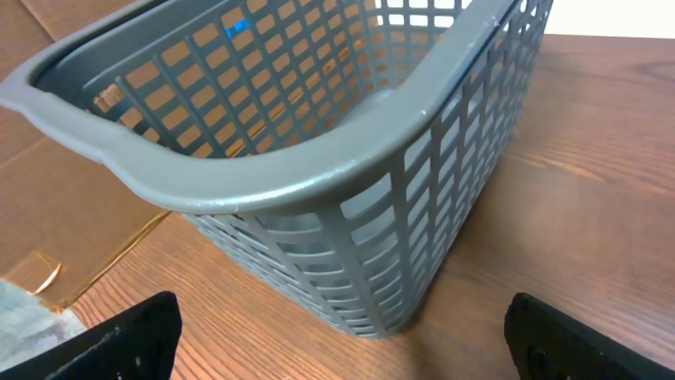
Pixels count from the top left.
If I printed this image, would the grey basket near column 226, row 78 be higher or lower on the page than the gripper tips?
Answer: higher
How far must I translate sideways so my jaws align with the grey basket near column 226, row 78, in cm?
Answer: left by 12.2 cm
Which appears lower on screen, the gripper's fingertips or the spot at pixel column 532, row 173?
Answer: the gripper's fingertips
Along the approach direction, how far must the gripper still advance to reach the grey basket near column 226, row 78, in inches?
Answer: approx. 12.3 in
